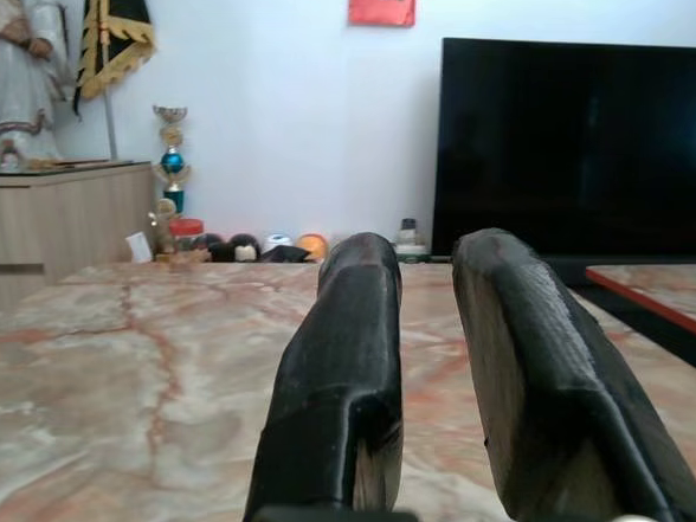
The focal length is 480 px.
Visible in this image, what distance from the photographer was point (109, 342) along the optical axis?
22.42 inches

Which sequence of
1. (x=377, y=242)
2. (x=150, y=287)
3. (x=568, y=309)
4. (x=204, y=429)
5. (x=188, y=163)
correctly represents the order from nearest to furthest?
(x=568, y=309), (x=377, y=242), (x=204, y=429), (x=150, y=287), (x=188, y=163)

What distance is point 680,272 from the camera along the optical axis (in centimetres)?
90.8

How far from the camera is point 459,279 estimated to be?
9.3 cm

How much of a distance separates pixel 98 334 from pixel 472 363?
607 millimetres

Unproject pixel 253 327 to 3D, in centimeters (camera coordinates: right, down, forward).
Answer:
(-12.2, 8.7, 61.9)

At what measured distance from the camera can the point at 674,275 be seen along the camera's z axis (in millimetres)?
892

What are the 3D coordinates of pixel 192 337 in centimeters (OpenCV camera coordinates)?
(-19.0, 9.5, 58.3)

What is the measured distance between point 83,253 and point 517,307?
1.141m

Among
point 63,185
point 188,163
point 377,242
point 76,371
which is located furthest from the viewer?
point 188,163

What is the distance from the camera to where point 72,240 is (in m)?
1.001

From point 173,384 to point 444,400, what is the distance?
0.266 m

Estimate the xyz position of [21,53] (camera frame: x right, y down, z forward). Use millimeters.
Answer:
(-772, -491, 1137)

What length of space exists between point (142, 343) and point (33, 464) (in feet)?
0.713

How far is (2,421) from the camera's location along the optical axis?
40.9 cm

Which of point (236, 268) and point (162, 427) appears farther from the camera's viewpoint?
point (236, 268)

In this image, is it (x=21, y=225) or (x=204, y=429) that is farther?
(x=21, y=225)

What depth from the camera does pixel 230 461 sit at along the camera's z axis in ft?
1.181

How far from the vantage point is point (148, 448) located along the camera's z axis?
375 mm

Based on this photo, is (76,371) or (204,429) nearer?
(204,429)

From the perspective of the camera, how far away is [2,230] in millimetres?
901

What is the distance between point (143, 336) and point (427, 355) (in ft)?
1.131

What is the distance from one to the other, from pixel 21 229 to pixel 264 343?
0.632m
